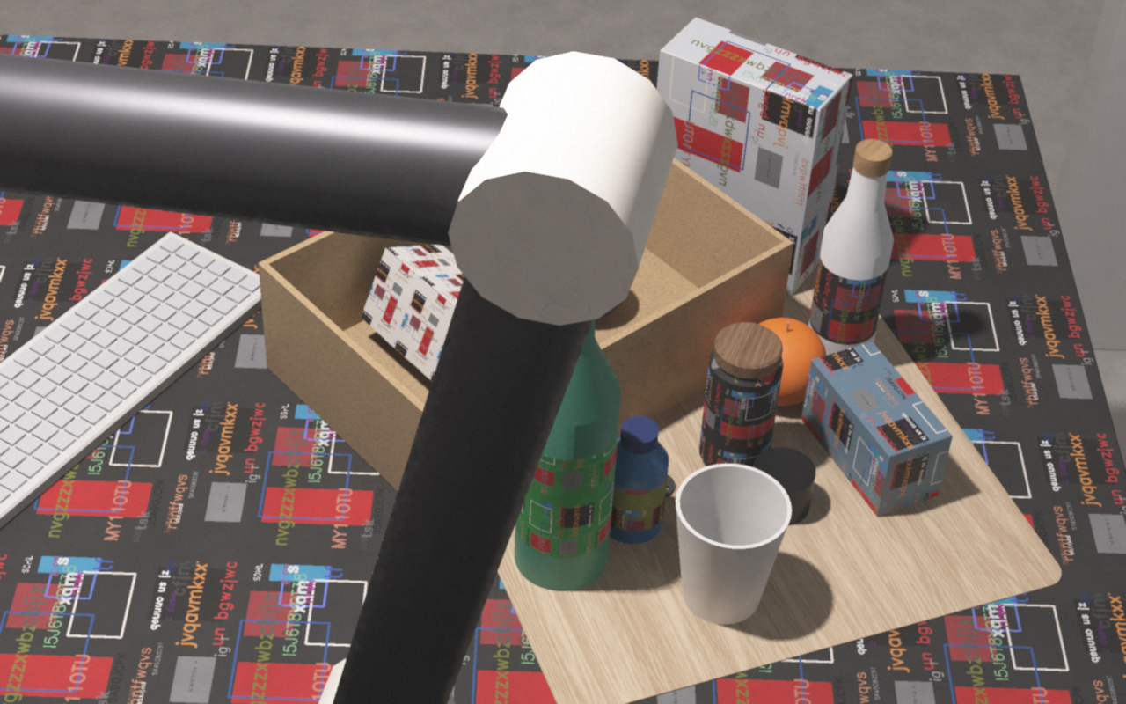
Operator: Check whether the spot at <182, 187> lies at a greater depth than the box near <759, 129>.
Robot: No.
Operator: distance camera the bottle near <639, 482>
Roughly is fine.
Robot: Approximately 158 centimetres.
Operator: How much distance separates the camera from the cup near <732, 520>? Roughly is fine.
Robot: Approximately 159 centimetres.
Operator: Give me the range from the camera to the spot at <74, 610>. Roughly is fine.
Robot: Approximately 156 centimetres.
Operator: Give me the range from the camera to the spot at <928, 473>. Roughly is fine.
Robot: Approximately 166 centimetres.
Operator: Would the spot at <917, 318> be farther from the viewpoint than the spot at <366, 580>?
Robot: Yes.
